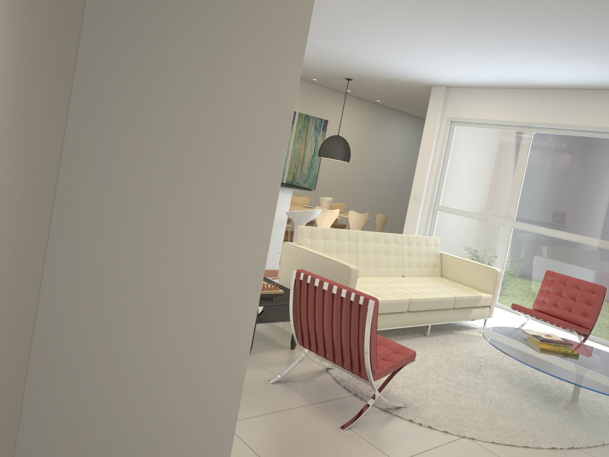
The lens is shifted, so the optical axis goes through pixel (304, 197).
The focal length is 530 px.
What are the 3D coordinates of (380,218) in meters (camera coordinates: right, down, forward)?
(1.38, 0.38, 9.56)

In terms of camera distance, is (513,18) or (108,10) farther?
(513,18)

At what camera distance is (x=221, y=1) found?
1764 millimetres

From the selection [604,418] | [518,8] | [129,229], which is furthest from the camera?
[518,8]

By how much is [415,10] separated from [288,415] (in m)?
3.86

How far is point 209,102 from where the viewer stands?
1.80 metres

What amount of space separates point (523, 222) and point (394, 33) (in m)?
3.38

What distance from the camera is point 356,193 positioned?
39.9 ft

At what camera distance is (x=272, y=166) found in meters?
2.02

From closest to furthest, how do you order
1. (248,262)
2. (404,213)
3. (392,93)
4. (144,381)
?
(144,381), (248,262), (392,93), (404,213)

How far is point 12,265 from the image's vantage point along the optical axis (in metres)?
1.80

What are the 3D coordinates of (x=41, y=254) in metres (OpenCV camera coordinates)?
(-0.78, 0.17, 1.56)

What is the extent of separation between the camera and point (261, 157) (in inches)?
77.9

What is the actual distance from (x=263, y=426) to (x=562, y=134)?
19.8 ft

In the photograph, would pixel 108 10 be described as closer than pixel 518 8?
Yes

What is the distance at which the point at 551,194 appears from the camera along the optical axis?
7.25 meters

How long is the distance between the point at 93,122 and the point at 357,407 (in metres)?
2.73

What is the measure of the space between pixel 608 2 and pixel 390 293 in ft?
10.1

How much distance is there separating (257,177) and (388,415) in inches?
89.3

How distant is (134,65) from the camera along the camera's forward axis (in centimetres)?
161

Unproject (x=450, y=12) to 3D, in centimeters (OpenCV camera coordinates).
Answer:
(139, -175, 500)

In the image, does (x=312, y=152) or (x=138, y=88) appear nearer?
(x=138, y=88)

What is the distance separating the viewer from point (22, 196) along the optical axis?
1.80 meters
